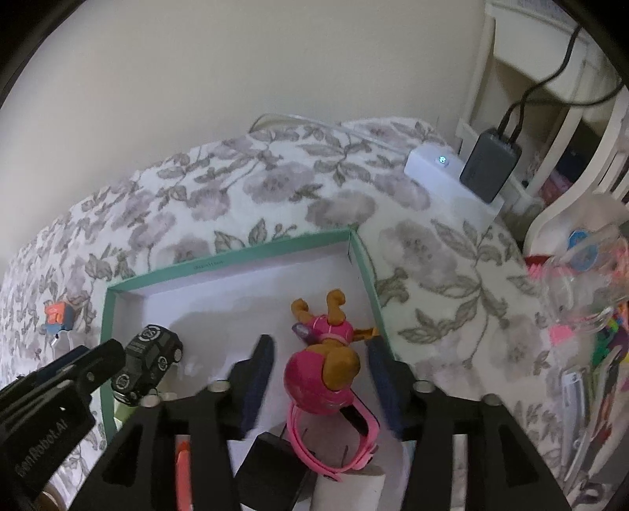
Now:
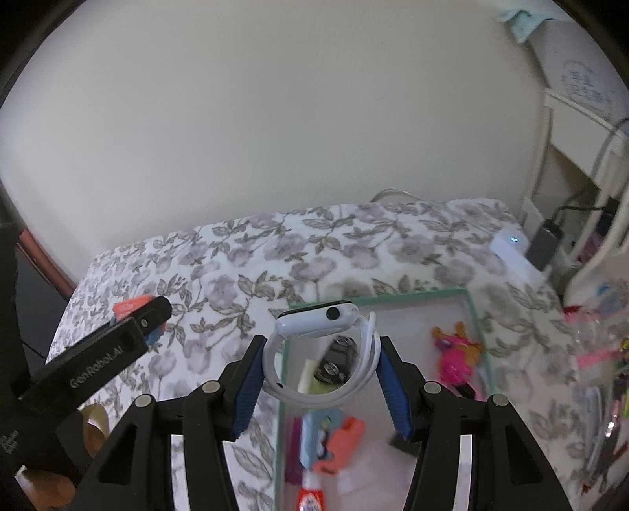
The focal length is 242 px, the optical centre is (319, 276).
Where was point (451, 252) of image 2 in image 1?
[339, 180]
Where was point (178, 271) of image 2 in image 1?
[52, 261]
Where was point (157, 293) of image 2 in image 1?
[39, 292]
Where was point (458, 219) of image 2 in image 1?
[358, 140]
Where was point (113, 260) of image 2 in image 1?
[17, 263]
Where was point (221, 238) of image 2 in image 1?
[85, 214]
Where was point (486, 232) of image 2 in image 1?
[400, 153]
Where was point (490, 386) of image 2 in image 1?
hidden
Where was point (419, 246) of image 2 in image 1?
[289, 177]
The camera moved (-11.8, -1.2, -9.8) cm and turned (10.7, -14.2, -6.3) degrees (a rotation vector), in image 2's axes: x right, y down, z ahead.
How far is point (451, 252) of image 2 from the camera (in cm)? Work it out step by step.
In image 1: (339, 180)
Lens distortion: too large to triangulate
Estimated depth: about 34.1 cm
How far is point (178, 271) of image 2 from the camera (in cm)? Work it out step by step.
In image 1: (52, 261)
Lens distortion: too large to triangulate
Estimated depth: about 43.9 cm
